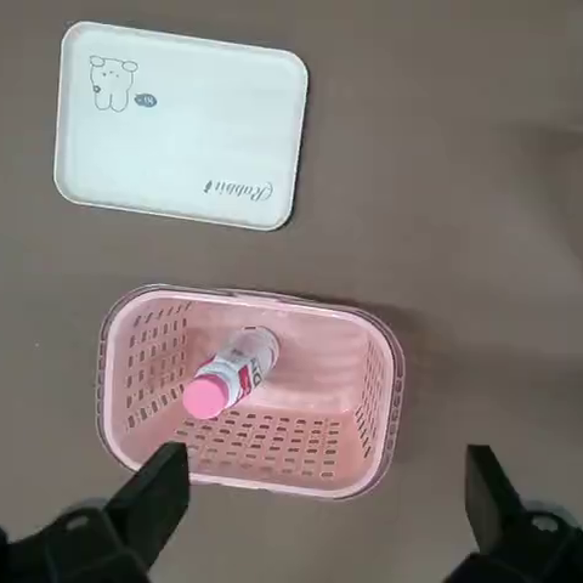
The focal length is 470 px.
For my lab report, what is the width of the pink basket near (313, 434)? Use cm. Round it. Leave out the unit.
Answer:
20
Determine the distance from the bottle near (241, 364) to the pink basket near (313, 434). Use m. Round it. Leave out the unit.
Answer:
0.17
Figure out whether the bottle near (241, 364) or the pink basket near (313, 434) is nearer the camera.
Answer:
bottle
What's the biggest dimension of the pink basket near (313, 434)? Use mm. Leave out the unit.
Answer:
297
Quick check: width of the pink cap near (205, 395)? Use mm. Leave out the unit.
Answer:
41
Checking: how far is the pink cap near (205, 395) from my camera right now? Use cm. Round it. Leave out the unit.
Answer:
43
